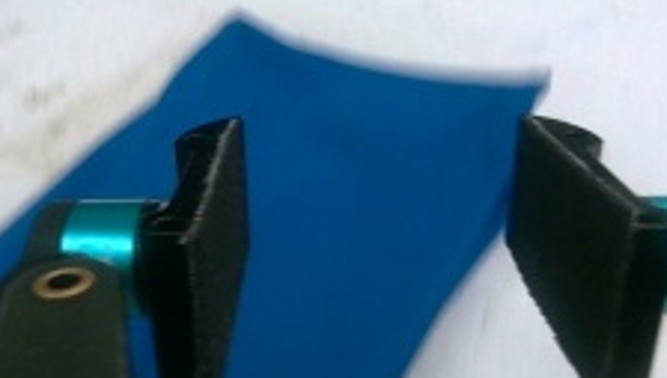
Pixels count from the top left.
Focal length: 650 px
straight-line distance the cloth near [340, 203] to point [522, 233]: 132 mm
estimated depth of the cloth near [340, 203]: 237 mm
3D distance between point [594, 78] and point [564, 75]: 12 mm
